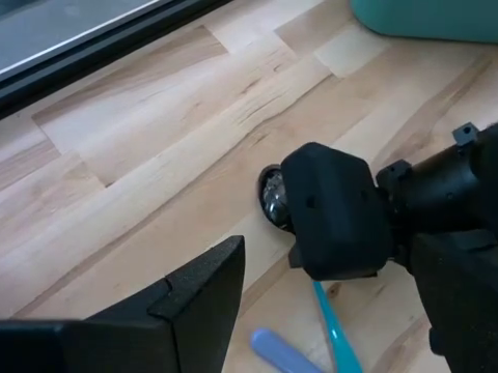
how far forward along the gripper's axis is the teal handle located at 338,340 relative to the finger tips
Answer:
Estimated 10.4 cm.
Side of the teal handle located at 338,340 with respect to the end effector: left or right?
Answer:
My answer: right.
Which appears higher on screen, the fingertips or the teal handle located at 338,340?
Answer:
In the photo, the fingertips appear higher than the teal handle located at 338,340.
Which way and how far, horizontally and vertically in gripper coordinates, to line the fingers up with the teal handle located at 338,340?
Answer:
Go 2.0 cm to the right and 13.9 cm down.
